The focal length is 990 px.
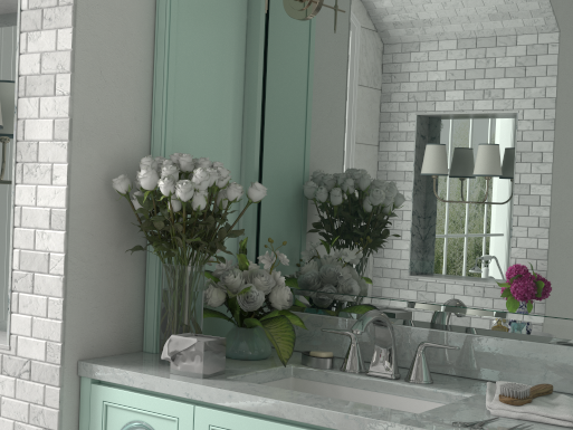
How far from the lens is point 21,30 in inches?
118

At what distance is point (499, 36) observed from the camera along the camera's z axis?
300cm

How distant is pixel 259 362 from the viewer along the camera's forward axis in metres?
3.11

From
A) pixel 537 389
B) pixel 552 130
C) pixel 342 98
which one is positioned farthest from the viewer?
pixel 342 98

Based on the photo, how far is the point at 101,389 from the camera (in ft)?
9.54

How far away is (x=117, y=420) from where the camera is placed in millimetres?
2875

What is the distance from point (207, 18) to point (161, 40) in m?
0.23

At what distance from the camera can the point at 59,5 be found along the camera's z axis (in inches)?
115

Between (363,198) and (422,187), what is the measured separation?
0.21m

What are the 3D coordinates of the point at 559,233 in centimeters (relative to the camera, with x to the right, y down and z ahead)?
(77, 5, 289)

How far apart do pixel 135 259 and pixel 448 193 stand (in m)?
1.00

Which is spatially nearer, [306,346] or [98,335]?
[98,335]

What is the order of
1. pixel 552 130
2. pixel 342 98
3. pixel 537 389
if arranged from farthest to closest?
pixel 342 98, pixel 552 130, pixel 537 389

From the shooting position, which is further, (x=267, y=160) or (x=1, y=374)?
(x=267, y=160)

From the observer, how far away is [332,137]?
10.9 feet

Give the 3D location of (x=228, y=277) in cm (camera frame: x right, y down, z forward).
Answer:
(-18, 20, 310)

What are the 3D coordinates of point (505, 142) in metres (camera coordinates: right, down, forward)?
(0.64, -0.21, 2.98)

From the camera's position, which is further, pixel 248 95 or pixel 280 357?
pixel 248 95

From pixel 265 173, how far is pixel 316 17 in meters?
0.56

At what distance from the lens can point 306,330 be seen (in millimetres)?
3344

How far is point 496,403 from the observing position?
2.53 metres

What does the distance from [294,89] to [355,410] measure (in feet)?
4.28

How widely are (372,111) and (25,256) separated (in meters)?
1.20
